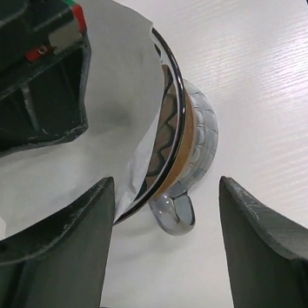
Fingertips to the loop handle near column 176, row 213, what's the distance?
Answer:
14.1 cm
